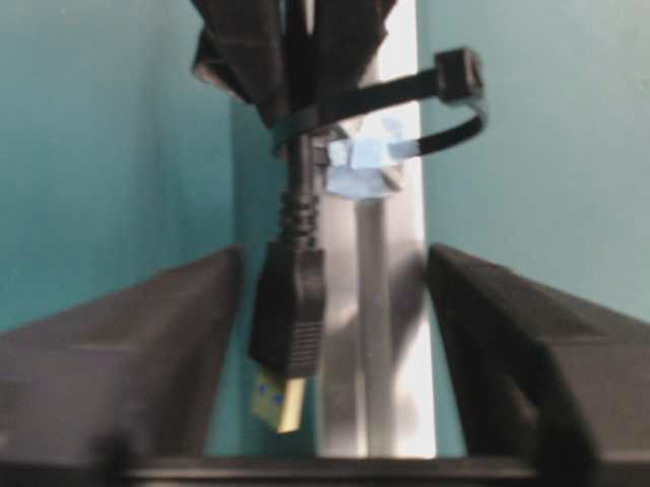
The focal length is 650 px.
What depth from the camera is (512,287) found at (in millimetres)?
115

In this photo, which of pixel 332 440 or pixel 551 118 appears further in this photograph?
pixel 551 118

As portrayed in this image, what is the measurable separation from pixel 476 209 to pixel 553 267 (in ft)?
0.098

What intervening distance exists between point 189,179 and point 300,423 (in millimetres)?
80

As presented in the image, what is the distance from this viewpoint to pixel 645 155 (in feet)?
0.663

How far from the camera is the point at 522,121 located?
201 mm

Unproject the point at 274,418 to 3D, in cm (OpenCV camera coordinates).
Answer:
(-0.9, 4.3, 15.5)

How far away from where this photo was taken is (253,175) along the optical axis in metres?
0.193

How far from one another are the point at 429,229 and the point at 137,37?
10.5 centimetres

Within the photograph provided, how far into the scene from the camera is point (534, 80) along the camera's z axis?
202 millimetres

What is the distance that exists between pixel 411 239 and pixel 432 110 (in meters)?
0.051

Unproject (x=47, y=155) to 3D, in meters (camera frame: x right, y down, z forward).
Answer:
(-0.078, -0.025, 0.189)

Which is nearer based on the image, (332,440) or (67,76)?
(332,440)

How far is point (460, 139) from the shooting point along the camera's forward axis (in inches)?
5.86

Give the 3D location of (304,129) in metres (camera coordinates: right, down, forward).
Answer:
(-0.002, -0.023, 0.137)

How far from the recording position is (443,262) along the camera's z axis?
0.475 ft

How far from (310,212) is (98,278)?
0.249ft

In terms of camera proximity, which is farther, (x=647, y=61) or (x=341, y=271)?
(x=647, y=61)

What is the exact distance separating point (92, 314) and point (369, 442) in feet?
0.314

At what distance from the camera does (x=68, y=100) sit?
190mm

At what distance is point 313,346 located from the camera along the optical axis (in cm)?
15.1
